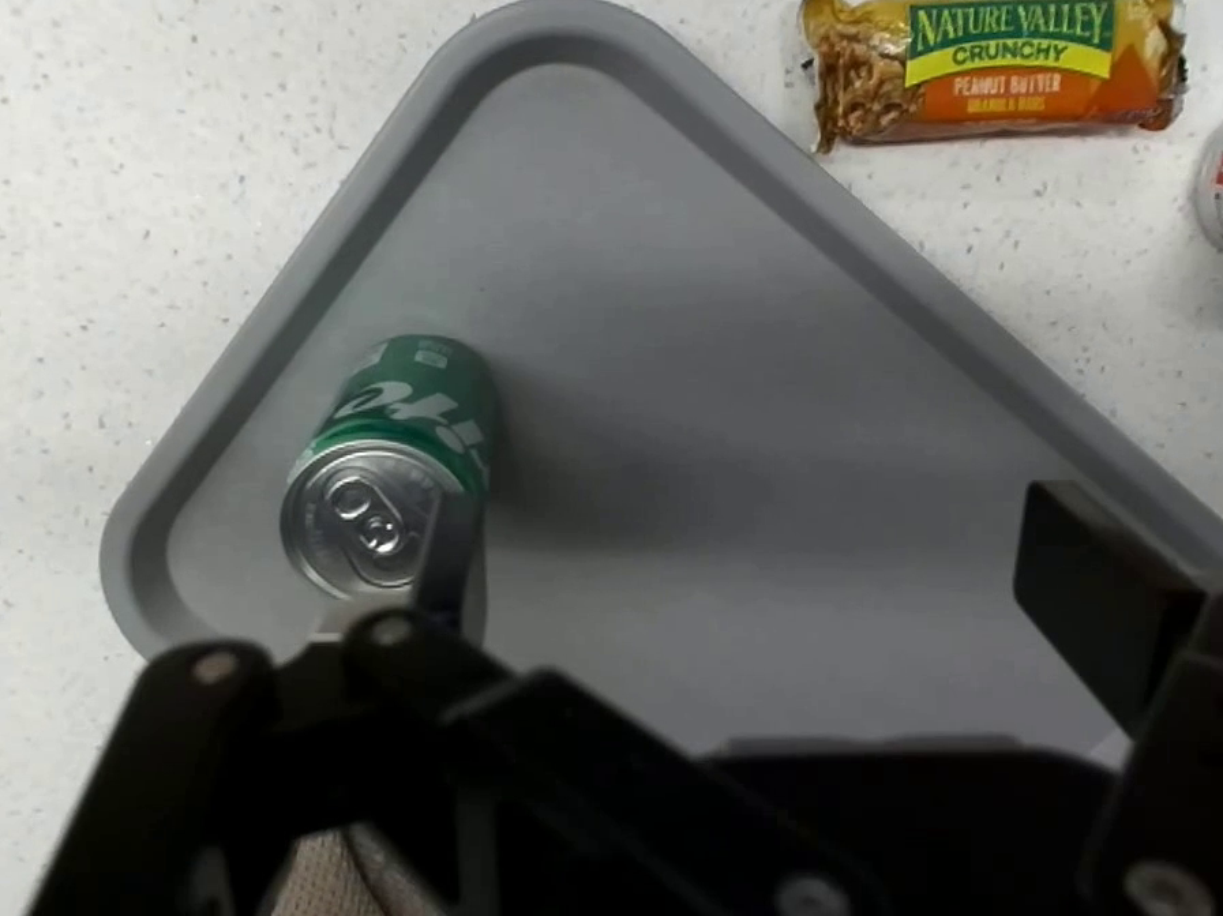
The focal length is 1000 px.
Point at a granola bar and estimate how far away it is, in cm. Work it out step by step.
Pixel: (994, 68)
Endpoints: (817, 70), (1182, 46)
Size in the image = √((1182 − 817)² + (70 − 46)²) = 366 px
True size ≈ 11.8 cm
Depth = focal length × true size / size in the image = 1000 × 11.8 / 366 = 32.2 cm
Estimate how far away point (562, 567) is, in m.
0.392
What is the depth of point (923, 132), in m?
0.329
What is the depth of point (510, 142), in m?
0.337
